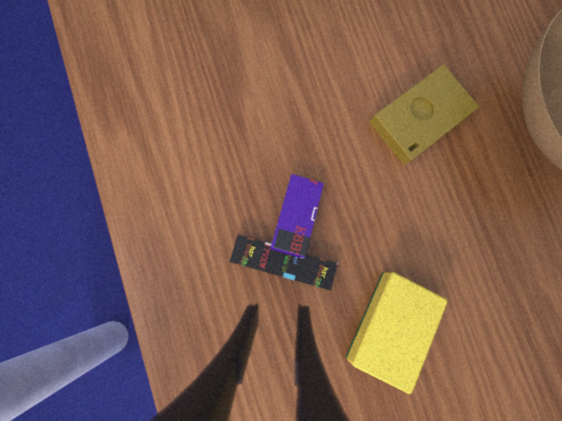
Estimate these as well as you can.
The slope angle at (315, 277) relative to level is 0 deg.
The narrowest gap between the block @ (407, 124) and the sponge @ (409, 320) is 5.6 inches.
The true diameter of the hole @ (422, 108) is 1.3 inches.
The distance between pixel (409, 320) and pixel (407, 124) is 9.4 inches.
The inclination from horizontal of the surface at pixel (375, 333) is 0 deg.
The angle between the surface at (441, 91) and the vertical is 90 deg.
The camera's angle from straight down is 9 deg.
